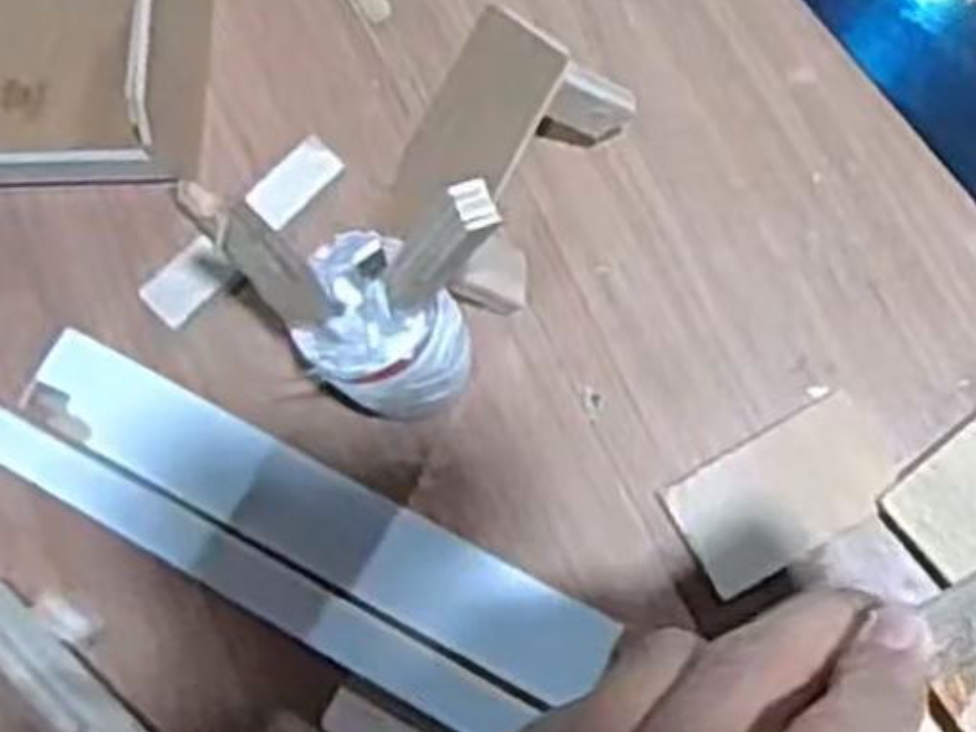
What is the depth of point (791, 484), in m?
0.640
